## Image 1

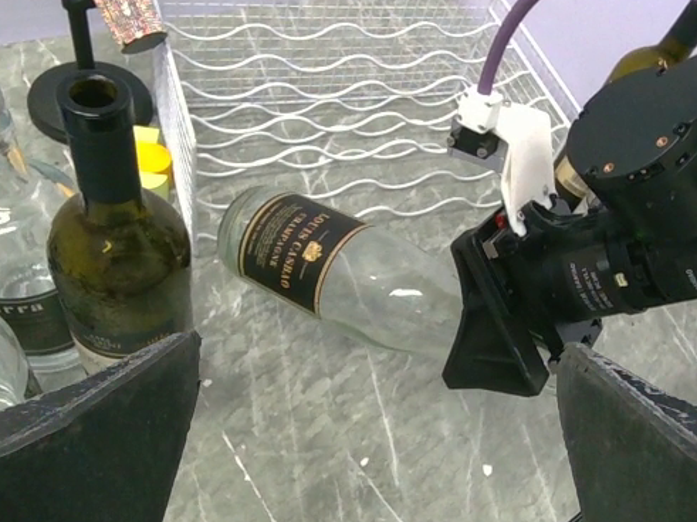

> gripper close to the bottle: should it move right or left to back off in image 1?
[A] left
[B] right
B
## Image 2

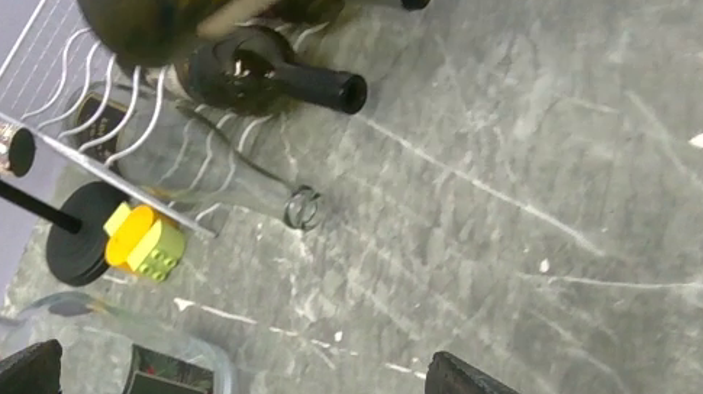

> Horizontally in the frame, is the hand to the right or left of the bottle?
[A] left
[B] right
B
